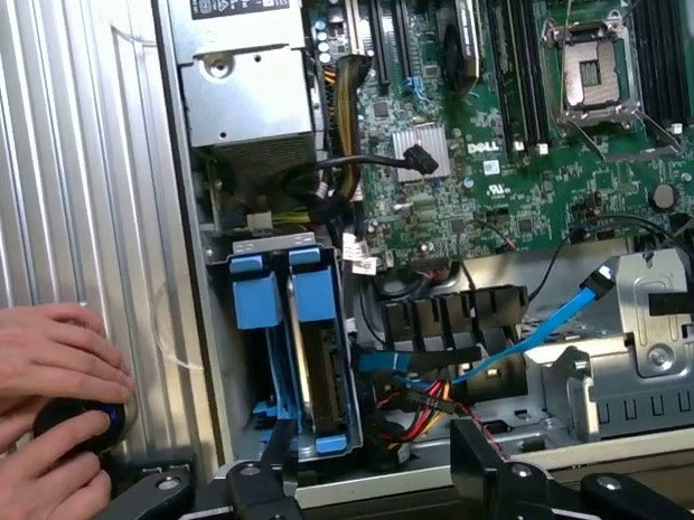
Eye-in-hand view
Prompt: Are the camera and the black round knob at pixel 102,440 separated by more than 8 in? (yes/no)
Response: Yes.

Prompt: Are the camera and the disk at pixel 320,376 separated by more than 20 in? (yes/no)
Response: No.

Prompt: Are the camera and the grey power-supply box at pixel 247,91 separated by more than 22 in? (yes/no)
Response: No.

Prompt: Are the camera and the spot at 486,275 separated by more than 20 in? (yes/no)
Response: No.

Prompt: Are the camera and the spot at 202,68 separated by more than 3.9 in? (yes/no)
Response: Yes.

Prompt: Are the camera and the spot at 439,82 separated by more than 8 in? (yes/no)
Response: Yes.

